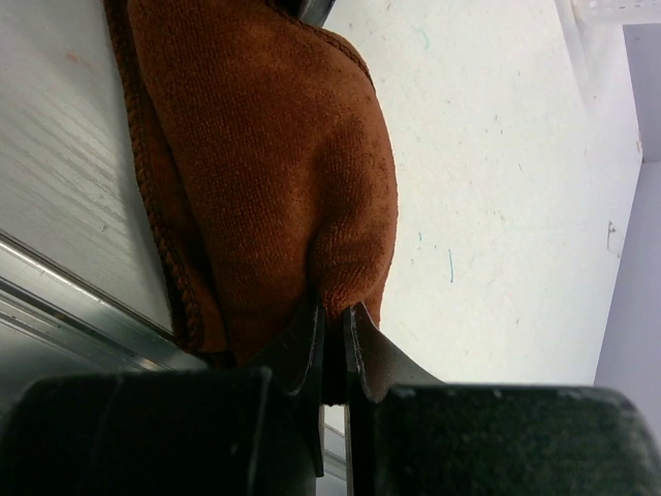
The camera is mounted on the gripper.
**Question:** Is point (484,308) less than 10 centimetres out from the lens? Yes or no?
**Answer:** no

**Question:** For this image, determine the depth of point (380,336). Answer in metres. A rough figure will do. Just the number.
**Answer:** 0.10

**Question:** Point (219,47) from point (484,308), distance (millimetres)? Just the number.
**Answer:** 285

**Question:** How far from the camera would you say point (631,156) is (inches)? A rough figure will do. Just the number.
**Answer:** 27

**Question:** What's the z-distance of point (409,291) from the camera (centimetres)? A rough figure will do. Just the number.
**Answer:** 26

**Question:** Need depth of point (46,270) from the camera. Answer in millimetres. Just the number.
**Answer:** 124

